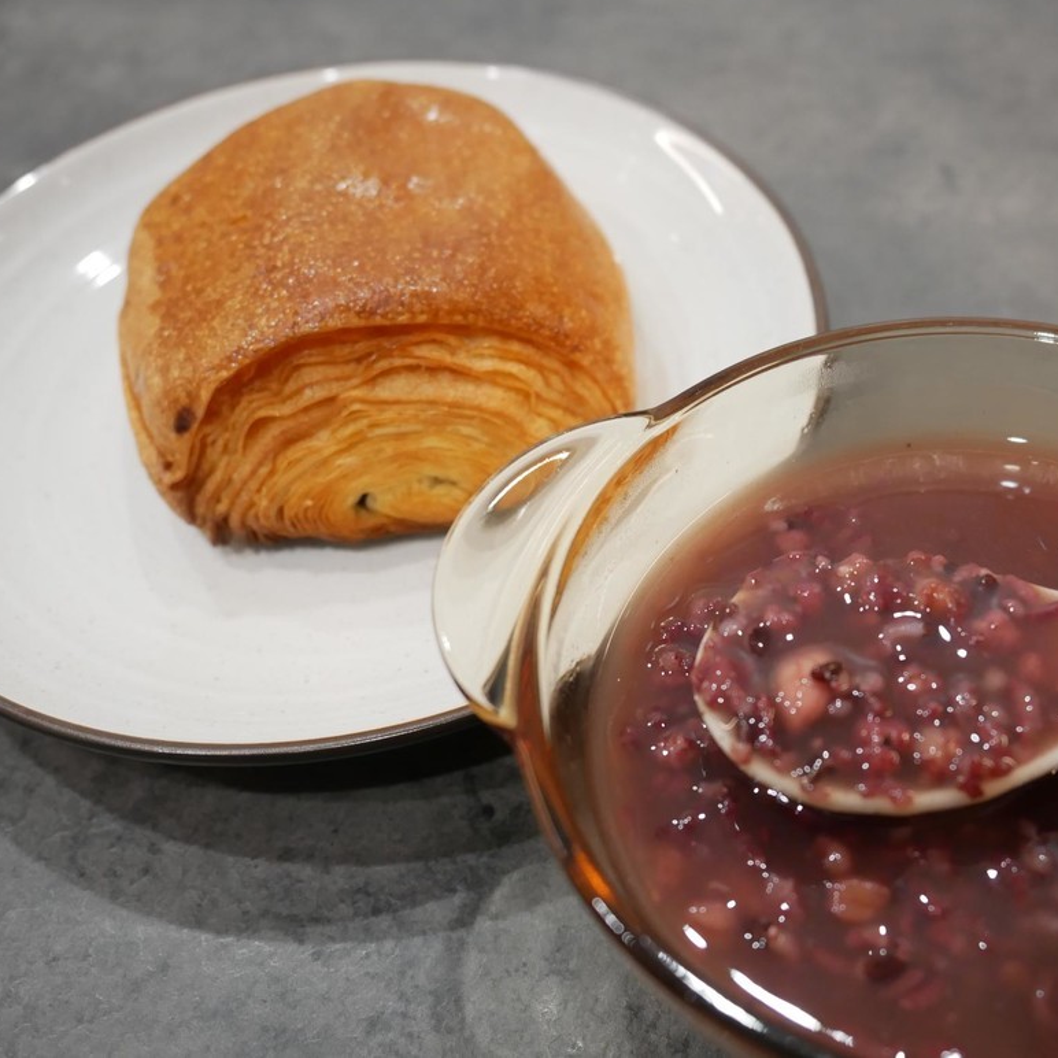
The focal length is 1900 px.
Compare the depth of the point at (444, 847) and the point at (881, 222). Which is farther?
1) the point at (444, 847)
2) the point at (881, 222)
2
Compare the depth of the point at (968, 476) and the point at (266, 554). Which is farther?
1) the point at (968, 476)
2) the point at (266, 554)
2
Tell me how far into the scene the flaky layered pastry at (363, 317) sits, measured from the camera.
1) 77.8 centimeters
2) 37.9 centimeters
2
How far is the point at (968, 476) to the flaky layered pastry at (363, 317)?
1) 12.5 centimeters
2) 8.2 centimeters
1
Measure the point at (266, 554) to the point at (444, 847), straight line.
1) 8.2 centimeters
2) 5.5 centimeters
1
